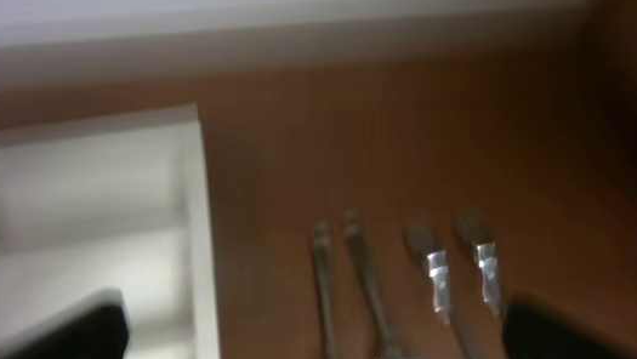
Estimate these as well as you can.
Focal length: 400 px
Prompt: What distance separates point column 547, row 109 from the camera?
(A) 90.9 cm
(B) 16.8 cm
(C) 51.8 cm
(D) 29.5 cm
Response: C

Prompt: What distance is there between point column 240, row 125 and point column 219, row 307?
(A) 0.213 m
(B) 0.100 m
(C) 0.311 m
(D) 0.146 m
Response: A

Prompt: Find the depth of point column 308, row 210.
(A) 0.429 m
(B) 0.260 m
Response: A

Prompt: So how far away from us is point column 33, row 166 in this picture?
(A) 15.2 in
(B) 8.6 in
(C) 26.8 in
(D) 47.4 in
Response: A

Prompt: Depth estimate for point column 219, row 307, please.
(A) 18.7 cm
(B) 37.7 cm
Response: B

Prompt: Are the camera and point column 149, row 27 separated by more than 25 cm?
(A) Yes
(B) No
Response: A

